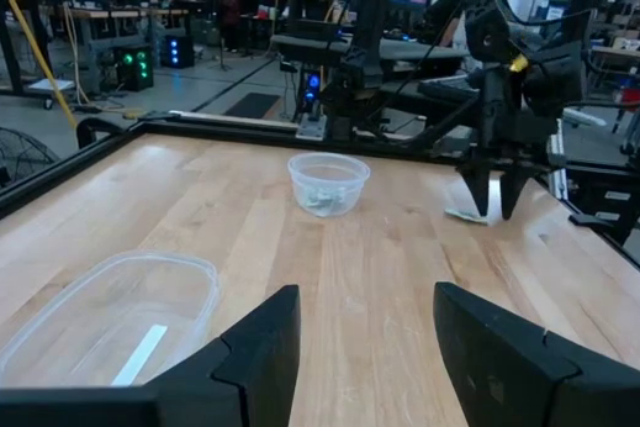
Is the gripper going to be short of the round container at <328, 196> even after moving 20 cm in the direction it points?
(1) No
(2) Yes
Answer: (2)
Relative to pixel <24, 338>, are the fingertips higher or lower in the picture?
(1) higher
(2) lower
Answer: (1)
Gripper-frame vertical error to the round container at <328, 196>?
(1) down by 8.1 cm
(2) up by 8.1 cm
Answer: (1)
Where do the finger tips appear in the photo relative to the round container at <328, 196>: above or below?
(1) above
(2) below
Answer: (2)
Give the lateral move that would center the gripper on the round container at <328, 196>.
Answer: left by 1.1 cm
